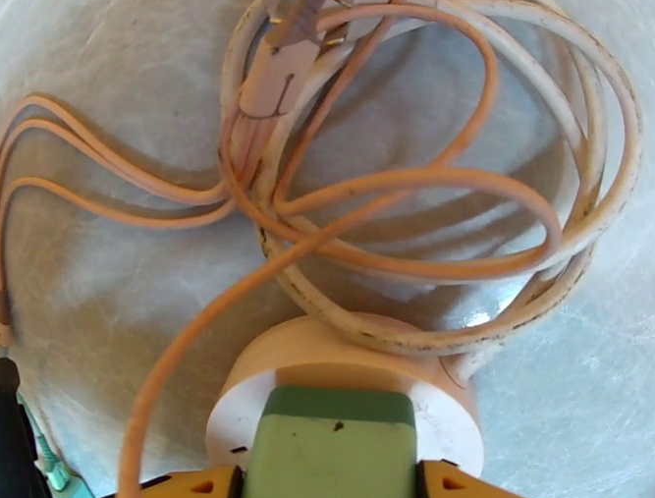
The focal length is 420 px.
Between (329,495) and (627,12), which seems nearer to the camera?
(329,495)

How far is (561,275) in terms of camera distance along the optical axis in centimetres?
12.0

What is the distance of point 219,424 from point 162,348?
46 mm

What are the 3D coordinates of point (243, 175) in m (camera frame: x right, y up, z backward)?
(-0.026, 0.022, -0.123)

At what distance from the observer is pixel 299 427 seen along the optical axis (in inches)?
3.86

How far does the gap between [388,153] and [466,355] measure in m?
0.070

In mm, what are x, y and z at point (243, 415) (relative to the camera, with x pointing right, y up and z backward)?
(-28, -55, -129)

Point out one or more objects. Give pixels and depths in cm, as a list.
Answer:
- green plug (326, 470): 8.3 cm
- socket (351, 353): 12.3 cm

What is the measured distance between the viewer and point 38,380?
17.4cm

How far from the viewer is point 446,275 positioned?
0.408 ft

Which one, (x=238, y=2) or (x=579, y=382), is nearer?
(x=238, y=2)

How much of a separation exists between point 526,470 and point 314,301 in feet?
0.468

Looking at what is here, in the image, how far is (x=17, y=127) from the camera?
0.137m

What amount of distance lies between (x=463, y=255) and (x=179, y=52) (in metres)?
0.124

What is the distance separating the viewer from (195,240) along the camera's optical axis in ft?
0.476

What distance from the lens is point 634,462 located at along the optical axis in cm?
16.2

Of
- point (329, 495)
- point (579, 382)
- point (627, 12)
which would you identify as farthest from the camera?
point (579, 382)

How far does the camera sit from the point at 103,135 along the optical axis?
0.136m
